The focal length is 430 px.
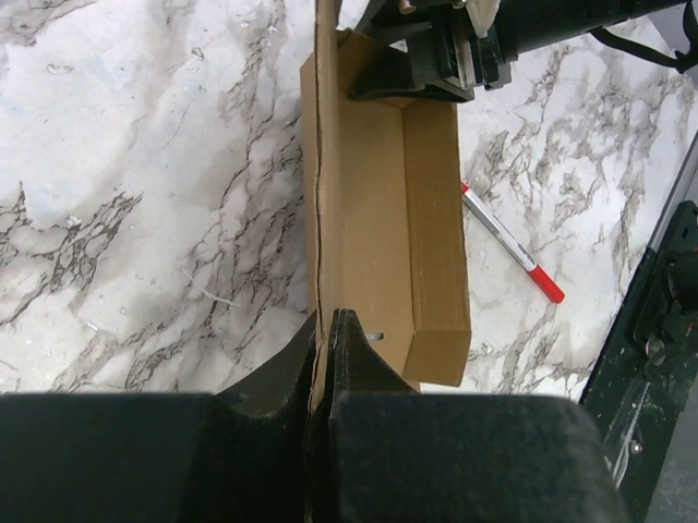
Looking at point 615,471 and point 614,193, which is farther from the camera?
point 614,193

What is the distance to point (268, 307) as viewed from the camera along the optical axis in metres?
0.275

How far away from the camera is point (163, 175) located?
25.8 centimetres

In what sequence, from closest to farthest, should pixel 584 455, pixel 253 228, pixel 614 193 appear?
pixel 584 455 → pixel 253 228 → pixel 614 193

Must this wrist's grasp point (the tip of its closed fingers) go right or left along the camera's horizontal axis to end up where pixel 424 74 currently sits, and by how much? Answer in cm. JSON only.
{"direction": "right", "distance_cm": 4.0}

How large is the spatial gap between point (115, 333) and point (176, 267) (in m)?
0.049

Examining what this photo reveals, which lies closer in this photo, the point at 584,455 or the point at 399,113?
the point at 584,455

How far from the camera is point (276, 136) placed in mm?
291

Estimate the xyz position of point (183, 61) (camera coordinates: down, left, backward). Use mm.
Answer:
(-131, 108, -270)

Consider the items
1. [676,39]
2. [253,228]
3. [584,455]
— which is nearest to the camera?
[584,455]

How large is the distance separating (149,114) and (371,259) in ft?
0.542

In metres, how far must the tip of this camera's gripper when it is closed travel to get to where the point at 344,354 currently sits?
0.049

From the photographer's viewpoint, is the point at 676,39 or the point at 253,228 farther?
the point at 676,39

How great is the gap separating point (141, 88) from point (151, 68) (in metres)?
0.015

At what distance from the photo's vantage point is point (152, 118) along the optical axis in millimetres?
259

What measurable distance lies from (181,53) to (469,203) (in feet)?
0.767

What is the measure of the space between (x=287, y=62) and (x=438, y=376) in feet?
0.790

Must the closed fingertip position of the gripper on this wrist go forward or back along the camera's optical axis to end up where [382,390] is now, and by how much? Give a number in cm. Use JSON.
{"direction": "back", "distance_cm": 6.9}

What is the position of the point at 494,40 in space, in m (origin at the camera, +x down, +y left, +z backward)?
(-0.101, -0.063, -0.189)

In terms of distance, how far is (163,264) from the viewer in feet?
0.827

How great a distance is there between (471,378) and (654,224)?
29.9 cm

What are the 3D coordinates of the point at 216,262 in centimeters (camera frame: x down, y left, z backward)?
(-0.3, 8.5, -26.5)

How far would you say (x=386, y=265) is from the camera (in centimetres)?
29.8

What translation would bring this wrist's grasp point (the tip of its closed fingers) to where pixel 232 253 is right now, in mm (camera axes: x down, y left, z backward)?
(-27, 69, -121)

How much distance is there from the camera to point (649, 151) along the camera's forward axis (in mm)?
473

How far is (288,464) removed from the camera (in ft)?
0.178

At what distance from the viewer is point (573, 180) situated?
0.413 meters
